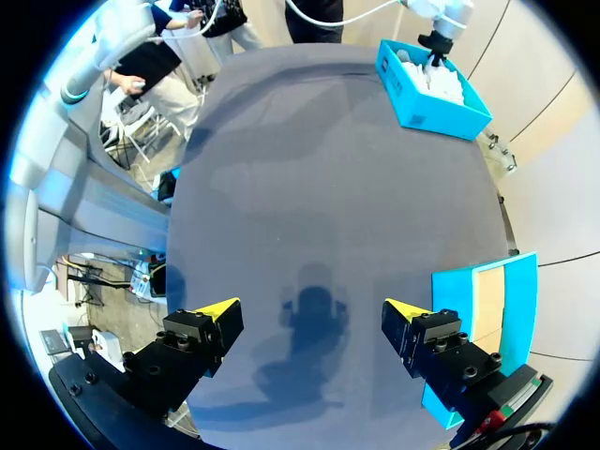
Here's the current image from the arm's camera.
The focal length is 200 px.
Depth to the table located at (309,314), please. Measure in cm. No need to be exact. 37 centimetres
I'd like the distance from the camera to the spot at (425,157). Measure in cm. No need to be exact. 45 centimetres
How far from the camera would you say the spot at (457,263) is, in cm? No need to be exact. 39 centimetres
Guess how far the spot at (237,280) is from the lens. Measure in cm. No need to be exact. 39 centimetres
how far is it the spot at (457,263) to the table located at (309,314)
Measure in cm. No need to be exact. 37 centimetres
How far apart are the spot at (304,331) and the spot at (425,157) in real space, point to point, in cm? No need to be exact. 52 centimetres
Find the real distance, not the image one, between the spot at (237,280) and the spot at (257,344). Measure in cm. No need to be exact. 15 centimetres
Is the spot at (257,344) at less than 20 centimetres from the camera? No
